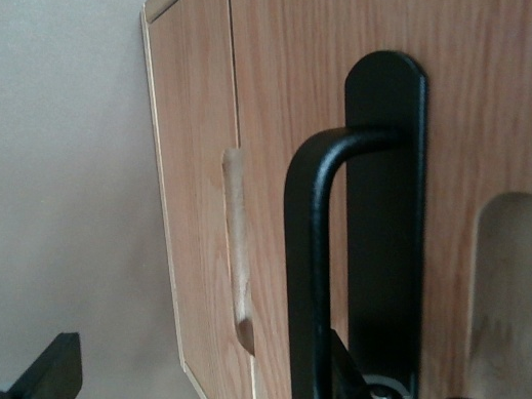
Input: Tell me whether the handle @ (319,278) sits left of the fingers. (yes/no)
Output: no
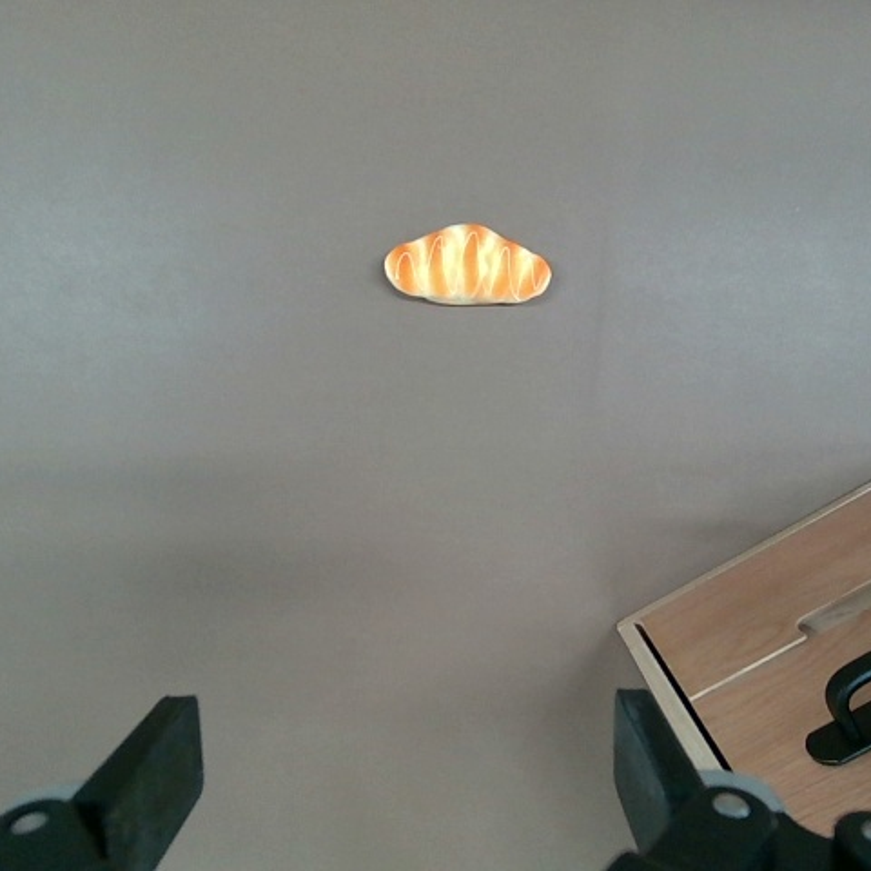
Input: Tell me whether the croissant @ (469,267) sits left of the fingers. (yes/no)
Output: no
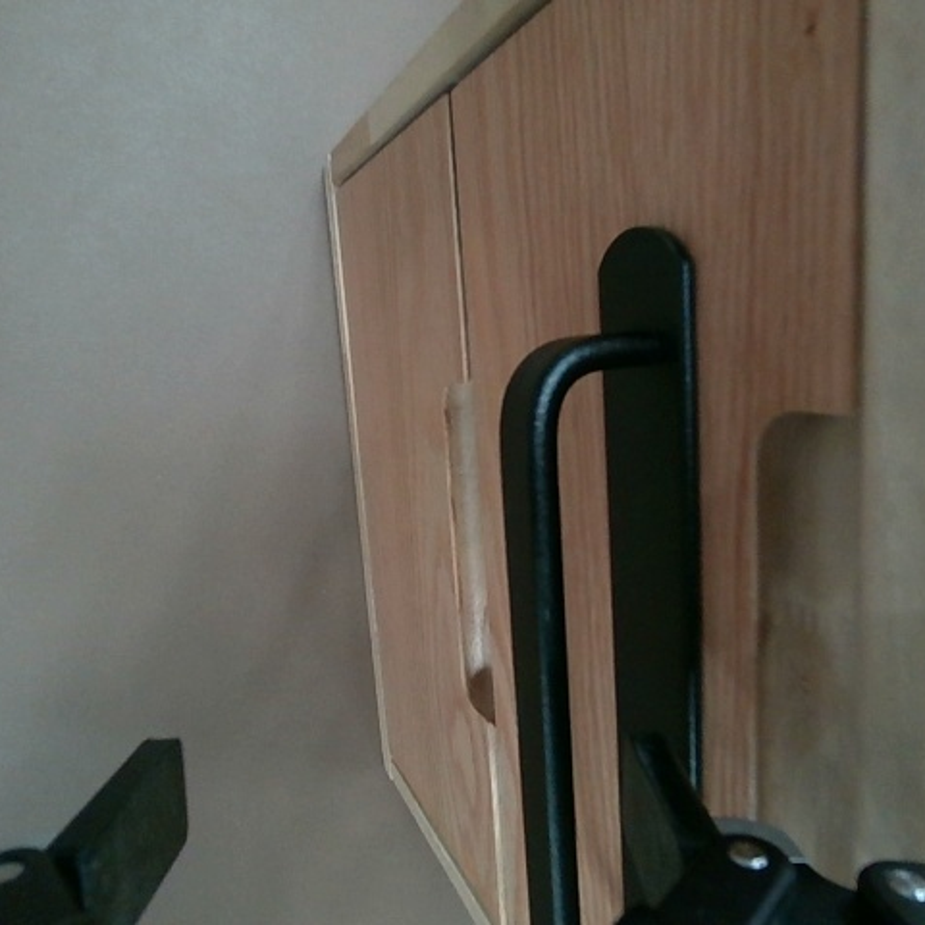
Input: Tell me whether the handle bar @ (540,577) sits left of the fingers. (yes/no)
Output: no
